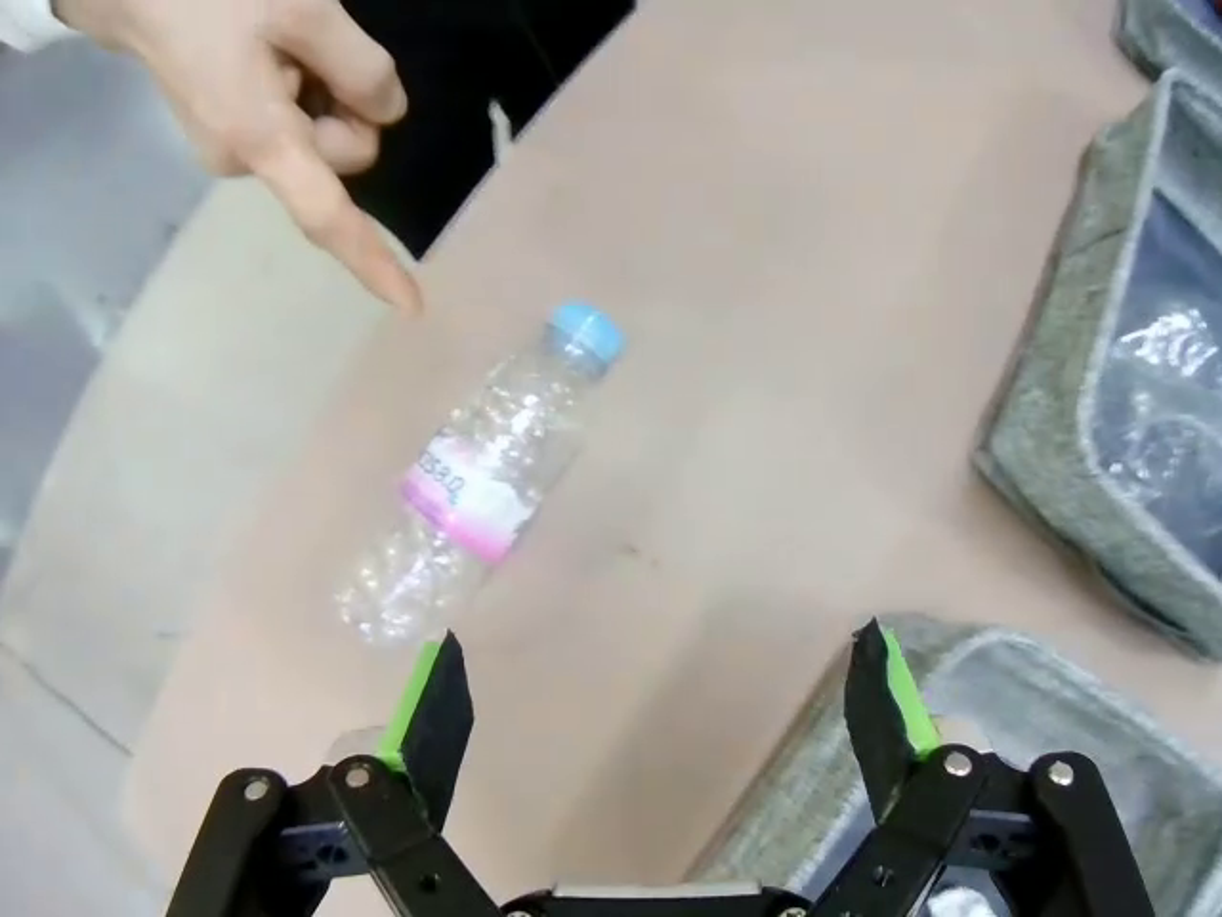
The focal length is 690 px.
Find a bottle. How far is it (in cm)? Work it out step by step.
Pixel: (480, 488)
Endpoints: (368, 638), (600, 313)
Apparent size = √((600 - 368)² + (638 - 313)²) = 399 px
Real size ≈ 17.0 cm
Distance from the camera = focal length × real size / apparent size = 690 × 17.0 / 399 = 29.4 cm
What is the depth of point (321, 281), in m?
1.341
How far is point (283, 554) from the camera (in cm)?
32.2
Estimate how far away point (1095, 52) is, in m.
0.342
